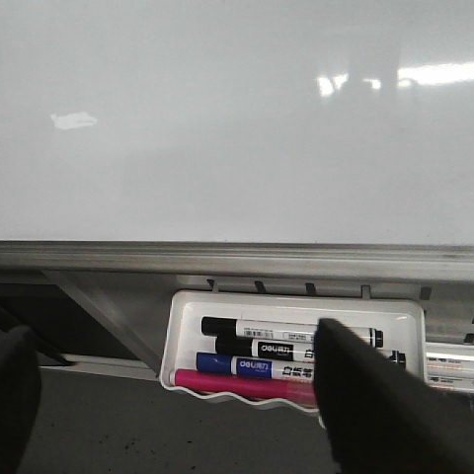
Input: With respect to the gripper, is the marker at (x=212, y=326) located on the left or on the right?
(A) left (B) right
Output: (B) right
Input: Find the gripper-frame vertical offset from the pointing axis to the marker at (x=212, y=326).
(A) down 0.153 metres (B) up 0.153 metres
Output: (A) down 0.153 metres
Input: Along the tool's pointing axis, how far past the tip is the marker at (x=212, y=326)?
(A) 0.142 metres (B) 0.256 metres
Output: (B) 0.256 metres
